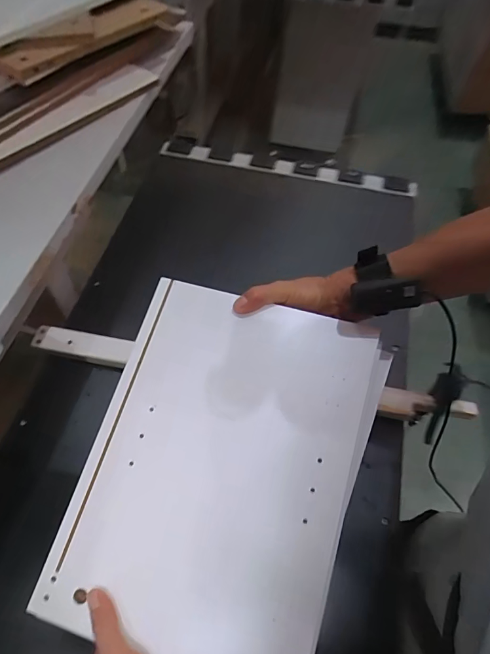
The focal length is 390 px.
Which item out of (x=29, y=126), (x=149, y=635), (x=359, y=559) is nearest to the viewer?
(x=149, y=635)

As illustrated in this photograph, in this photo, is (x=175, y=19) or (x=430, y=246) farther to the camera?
(x=175, y=19)

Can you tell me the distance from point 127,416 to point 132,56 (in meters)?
0.82

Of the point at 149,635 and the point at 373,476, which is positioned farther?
the point at 373,476

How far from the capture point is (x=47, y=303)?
1.14 metres

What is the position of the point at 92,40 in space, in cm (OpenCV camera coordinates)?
(-28.4, -50.7, 78.4)

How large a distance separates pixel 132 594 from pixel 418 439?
567mm

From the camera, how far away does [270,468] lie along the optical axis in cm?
40.6

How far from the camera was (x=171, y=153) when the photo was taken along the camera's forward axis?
102.1 centimetres

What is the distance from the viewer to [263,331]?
473mm

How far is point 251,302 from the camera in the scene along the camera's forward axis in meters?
0.48

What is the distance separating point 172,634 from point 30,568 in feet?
1.68

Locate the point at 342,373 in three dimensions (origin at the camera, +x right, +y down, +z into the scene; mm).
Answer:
(107, 59, 454)

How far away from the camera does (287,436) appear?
42.3 cm

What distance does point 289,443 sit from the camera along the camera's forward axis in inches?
16.52

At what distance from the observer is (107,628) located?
31.3 cm

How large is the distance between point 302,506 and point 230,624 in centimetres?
13.1

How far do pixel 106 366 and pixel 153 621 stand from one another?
0.41 m

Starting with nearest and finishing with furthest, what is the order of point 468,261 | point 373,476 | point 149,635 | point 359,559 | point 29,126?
1. point 149,635
2. point 468,261
3. point 359,559
4. point 373,476
5. point 29,126

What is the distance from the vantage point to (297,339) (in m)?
0.47

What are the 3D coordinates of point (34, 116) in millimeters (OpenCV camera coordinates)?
(-395, -379, 761)

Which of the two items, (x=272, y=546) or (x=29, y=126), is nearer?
(x=272, y=546)

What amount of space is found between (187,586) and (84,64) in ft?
3.09
